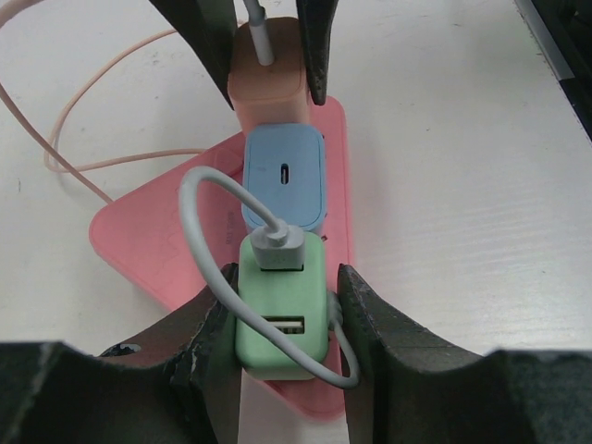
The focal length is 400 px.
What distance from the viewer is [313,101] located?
172 mm

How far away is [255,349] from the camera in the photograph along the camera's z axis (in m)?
0.111

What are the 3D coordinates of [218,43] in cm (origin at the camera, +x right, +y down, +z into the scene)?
(-2.9, -6.6, 14.9)

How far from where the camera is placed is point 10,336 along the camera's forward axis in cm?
22.0

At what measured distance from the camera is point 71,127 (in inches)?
12.17

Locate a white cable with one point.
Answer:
(195, 231)

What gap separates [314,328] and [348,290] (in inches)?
0.57

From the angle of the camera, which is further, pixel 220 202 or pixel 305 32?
pixel 220 202

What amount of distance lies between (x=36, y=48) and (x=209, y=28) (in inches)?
13.87

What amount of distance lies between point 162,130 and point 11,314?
0.476 ft

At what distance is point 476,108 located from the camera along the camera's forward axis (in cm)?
22.7

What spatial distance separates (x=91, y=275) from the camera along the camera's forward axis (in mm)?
229

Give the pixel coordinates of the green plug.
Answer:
(282,324)

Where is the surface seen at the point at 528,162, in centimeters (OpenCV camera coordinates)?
(11.8, -3.0, 20.1)

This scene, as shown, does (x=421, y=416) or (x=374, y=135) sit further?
(x=374, y=135)

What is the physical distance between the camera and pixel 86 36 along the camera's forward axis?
1.252 ft

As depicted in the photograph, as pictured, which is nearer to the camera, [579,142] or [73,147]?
[579,142]

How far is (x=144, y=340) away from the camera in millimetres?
79

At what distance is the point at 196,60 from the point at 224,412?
11.35 inches

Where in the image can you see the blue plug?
(285, 176)

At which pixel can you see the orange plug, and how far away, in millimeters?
(269,79), 155 millimeters
